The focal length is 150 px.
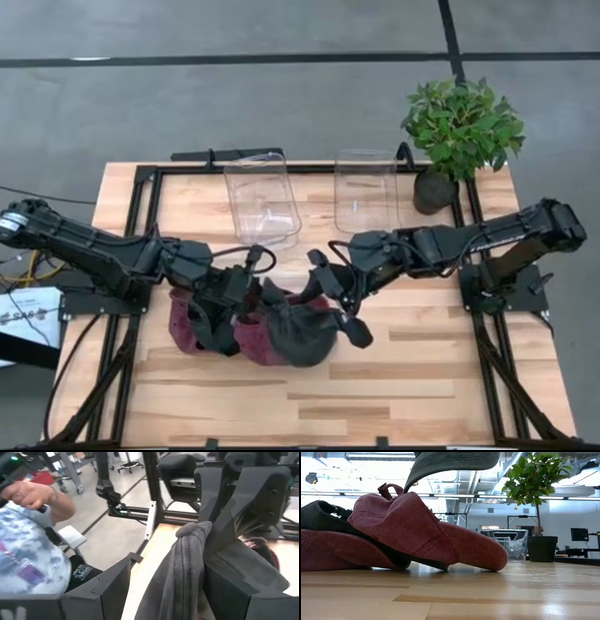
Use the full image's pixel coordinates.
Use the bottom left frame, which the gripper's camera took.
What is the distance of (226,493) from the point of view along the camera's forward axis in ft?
0.445

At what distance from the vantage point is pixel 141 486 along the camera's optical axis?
2.970 metres

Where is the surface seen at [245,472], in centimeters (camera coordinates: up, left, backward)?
(5.0, -7.5, -11.8)

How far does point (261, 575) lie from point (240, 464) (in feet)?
0.324

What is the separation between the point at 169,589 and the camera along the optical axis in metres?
0.094

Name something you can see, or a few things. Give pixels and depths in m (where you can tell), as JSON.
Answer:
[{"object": "grey hat", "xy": [180, 569], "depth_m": 0.093}, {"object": "person", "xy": [28, 550]}]

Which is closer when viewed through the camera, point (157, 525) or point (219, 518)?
point (219, 518)

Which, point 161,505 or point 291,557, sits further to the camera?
point 161,505

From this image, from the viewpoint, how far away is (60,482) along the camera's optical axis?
3.543m

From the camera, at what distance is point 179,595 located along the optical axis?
91 millimetres

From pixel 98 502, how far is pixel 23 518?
2451 millimetres

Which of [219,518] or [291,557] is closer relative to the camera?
[219,518]

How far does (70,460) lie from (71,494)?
2.271 feet

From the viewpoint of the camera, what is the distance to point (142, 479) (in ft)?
10.652

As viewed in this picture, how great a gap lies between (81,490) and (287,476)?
3723 mm

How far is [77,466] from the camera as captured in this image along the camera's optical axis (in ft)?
11.717

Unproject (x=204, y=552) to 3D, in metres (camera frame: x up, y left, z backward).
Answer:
(-0.012, -0.044, -0.120)

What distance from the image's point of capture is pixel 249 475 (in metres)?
0.116
